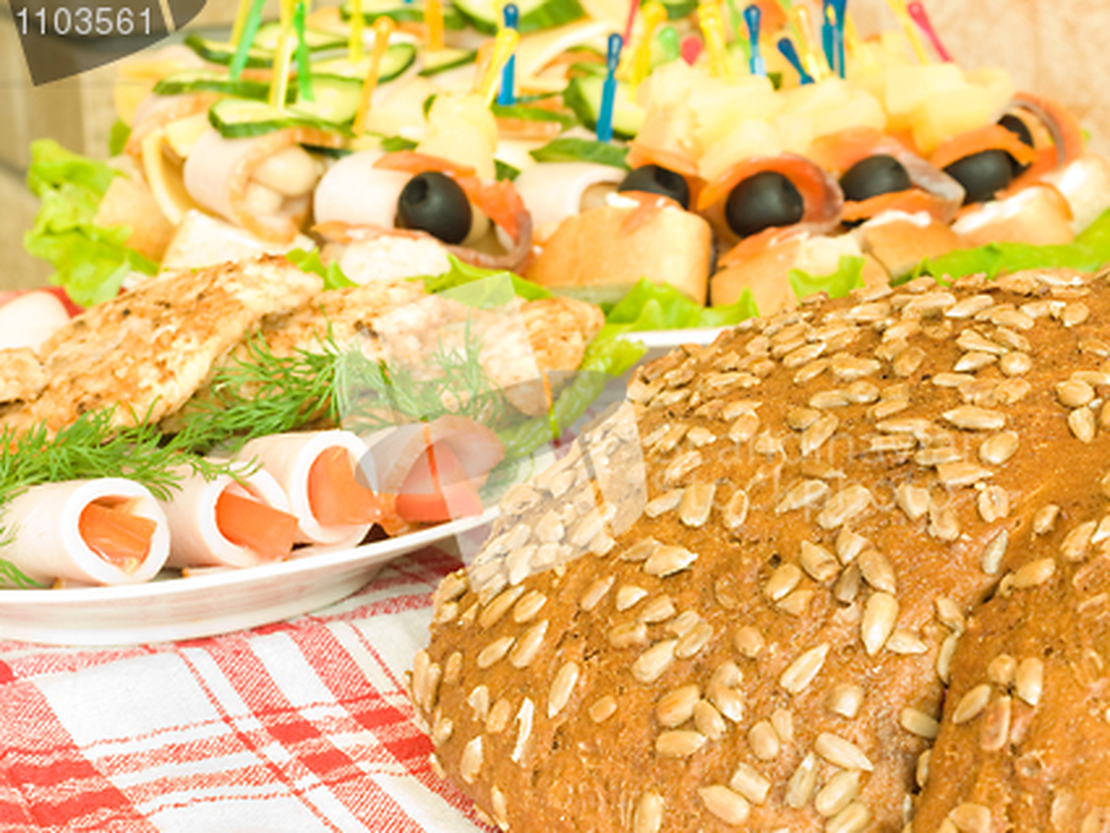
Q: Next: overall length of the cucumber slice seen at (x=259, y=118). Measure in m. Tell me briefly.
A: Somewhere around 0.049 m.
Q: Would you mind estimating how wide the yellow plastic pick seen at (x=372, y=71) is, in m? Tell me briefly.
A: Best guess: 0.004 m.
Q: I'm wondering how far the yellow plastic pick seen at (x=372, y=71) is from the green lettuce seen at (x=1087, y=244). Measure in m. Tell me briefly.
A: 0.276 m
